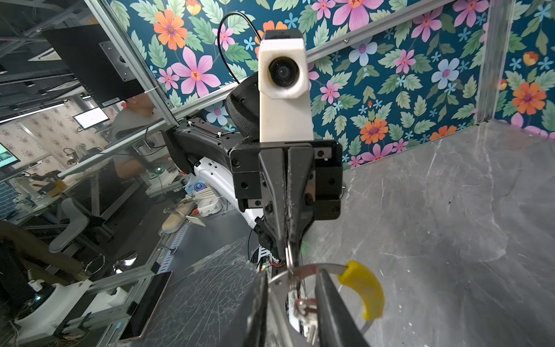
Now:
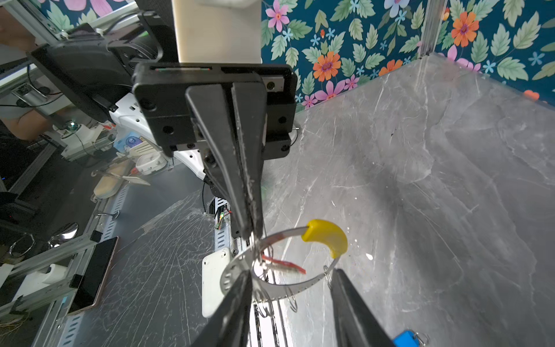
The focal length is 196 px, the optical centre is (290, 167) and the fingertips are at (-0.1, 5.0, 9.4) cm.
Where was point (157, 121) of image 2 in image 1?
[239, 176]
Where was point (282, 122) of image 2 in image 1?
[332, 183]
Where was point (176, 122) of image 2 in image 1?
[250, 179]
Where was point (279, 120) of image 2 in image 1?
[329, 182]
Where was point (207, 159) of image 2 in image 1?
[267, 208]
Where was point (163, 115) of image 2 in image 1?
[243, 170]
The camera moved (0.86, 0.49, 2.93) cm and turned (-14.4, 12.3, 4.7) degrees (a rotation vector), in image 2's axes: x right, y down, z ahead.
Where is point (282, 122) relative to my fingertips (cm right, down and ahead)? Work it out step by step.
In image 1: (332, 183)
Lens distortion: small, but non-square pixels can throw off triangulation
Depth ≈ 16.1 cm
Right of the camera ≈ -0.6 cm
Down from the camera ≈ -3.5 cm
From the fingertips = (right, down, depth) − fingertips = (-0.6, -3.5, 16.1) − (-0.1, 5.0, 9.4) = (-0.5, -8.5, 6.7) cm
Would closing now pinch that exact spot? no
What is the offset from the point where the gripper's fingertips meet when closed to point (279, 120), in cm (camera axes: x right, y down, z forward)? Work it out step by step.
In image 1: (329, 182)
Lens distortion: small, but non-square pixels can throw off triangulation
Depth ≈ 16.1 cm
Right of the camera ≈ -0.9 cm
Down from the camera ≈ -3.6 cm
From the fingertips = (right, down, depth) − fingertips = (-0.9, -3.6, 16.1) − (-0.1, 5.0, 9.4) = (-0.8, -8.6, 6.7) cm
Would closing now pinch that exact spot? no
